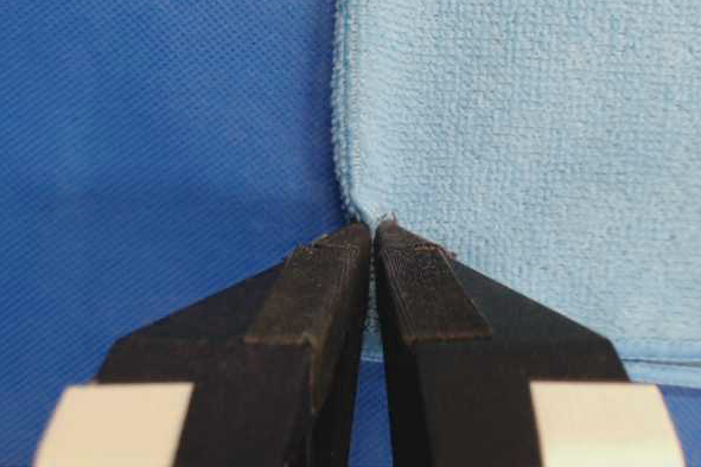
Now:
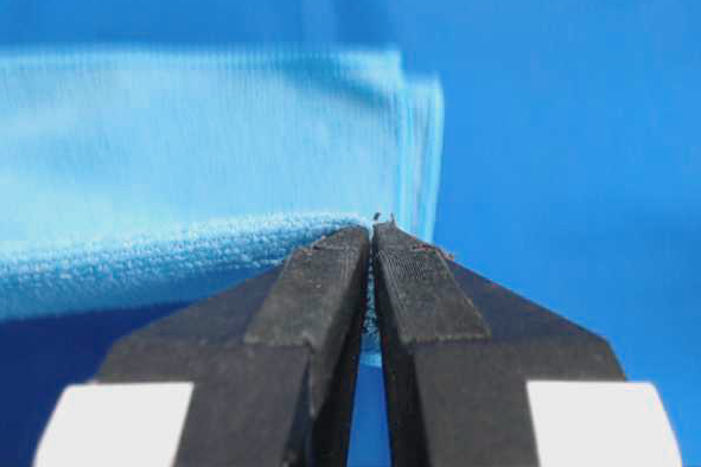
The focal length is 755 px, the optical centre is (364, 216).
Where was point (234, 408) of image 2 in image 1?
on the gripper
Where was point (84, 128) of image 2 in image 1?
out of view
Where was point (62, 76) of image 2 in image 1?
out of view
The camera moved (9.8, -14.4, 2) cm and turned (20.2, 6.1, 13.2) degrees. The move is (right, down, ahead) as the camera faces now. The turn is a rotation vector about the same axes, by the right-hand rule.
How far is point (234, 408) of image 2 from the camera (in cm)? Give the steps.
Match in image 1: it moves with the camera, so can't triangulate
Estimated depth: about 7.0 cm
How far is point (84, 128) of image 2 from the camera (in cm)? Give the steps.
Match in image 1: out of view, so can't triangulate
Estimated depth: about 20.3 cm
